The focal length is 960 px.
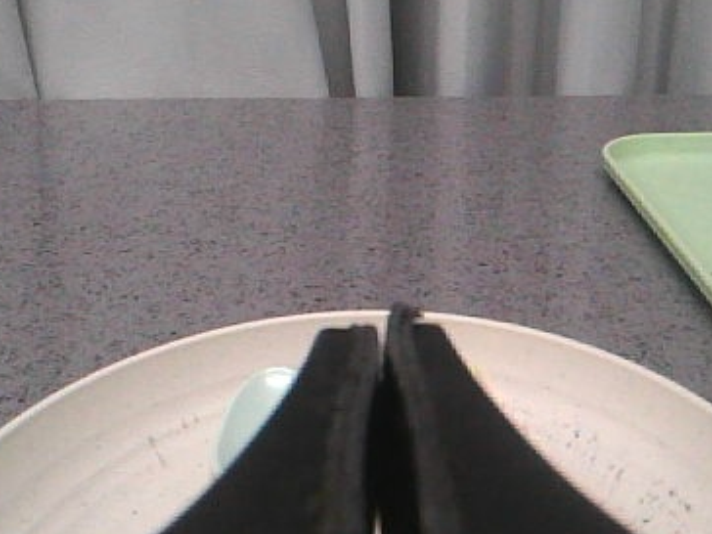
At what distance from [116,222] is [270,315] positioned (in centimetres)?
12.3

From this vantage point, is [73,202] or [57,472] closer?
[57,472]

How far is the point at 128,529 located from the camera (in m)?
0.250

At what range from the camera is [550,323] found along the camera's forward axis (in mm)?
349

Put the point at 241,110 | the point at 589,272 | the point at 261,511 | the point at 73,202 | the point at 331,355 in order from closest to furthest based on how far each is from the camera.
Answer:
the point at 261,511
the point at 331,355
the point at 589,272
the point at 73,202
the point at 241,110

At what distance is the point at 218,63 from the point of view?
637 mm

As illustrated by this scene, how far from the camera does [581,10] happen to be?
63.2 cm

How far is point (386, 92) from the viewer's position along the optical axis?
654 mm

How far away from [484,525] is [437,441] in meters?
0.016

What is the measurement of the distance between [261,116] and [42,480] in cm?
38.5

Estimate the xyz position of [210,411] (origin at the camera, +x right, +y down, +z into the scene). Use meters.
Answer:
(-0.042, 0.041, 0.282)

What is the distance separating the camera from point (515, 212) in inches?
17.71

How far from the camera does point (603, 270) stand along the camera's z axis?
389 millimetres

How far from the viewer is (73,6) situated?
2.042ft

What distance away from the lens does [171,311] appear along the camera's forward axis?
0.364 m

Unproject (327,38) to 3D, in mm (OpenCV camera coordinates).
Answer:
(-20, -156, 645)

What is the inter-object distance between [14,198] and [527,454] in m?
0.432

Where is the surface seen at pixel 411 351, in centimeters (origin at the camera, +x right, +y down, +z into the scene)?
(0.7, 1.0, 11.3)

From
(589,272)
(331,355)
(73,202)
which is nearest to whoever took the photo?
(331,355)

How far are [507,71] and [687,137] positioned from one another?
0.628 feet

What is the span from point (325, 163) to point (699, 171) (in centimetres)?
19.6

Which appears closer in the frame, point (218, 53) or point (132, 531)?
point (132, 531)
